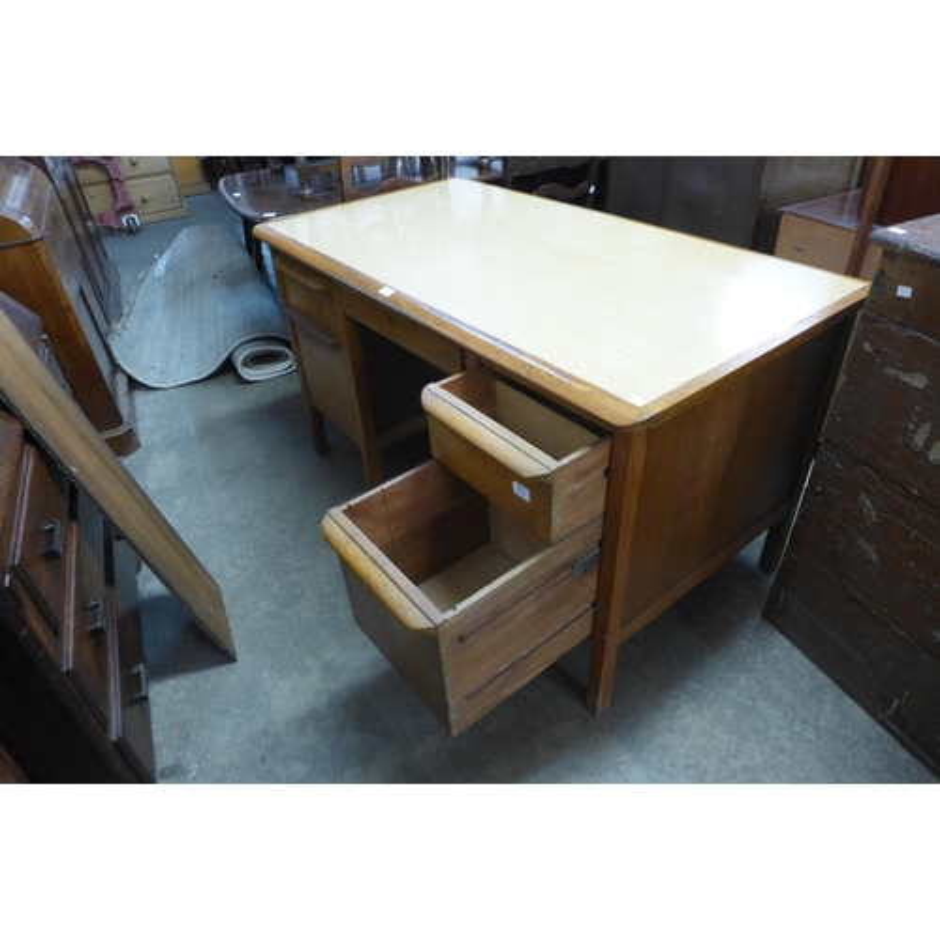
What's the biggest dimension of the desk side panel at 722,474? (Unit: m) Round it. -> 0.8
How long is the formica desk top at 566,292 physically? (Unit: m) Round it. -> 1.4
